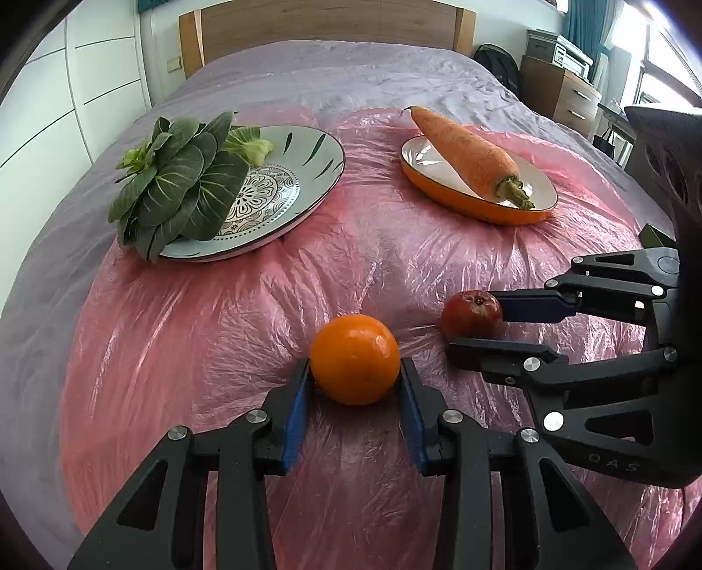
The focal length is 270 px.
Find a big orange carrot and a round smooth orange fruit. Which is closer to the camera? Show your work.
Big orange carrot: pixel (491, 172), depth: about 18.2 cm
Round smooth orange fruit: pixel (354, 355), depth: about 9.8 cm
Depths: 9.8 < 18.2
Closer to the camera: round smooth orange fruit
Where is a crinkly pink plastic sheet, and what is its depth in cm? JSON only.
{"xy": [174, 343], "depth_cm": 11.7}
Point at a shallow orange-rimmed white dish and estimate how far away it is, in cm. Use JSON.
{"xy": [425, 167], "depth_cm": 22.5}
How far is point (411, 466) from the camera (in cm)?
9.1
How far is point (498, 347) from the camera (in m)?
0.100
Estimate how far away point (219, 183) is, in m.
0.140
